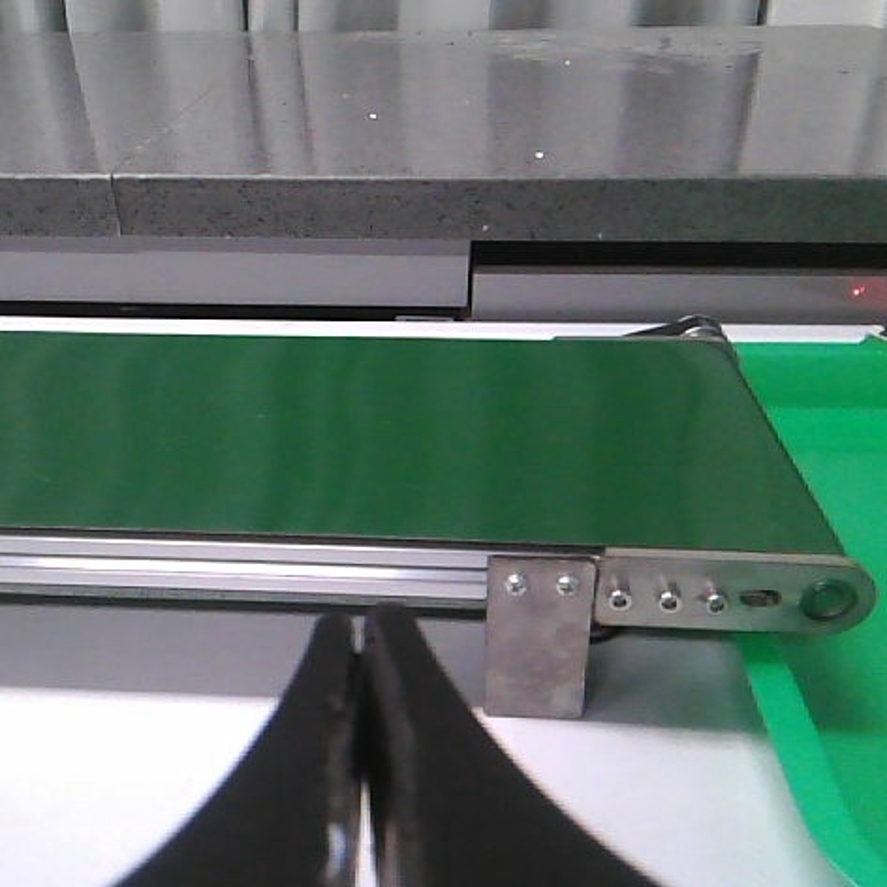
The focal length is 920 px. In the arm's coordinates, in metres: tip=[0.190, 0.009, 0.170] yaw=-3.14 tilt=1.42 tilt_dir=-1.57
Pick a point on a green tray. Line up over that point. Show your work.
Green tray: pixel (859, 703)
Spot straight below the gripper: below the image
Offset right in the image ≈ 0.166 m
Offset up in the image ≈ 0.148 m
Image right, in the arm's axes = (cos(yaw), sin(yaw)) = (cos(-3.14), sin(-3.14)) = (-1.000, -0.002)
Image up, in the arm's axes = (-sin(yaw), cos(yaw)) = (0.002, -1.000)
Move = offset right × image right + offset up × image up = 0.166 × (-1.000, -0.002) + 0.148 × (0.002, -1.000) = (-0.166, -0.148) m
Goal = tip + move = (0.190, 0.009) + (-0.166, -0.148) = (0.024, -0.139) m
Length of the move = √((-0.166)² + (-0.148)²) = 0.222 m
Already lined up (within 0.02 m)? 0.222 ≥ 0.02, so no
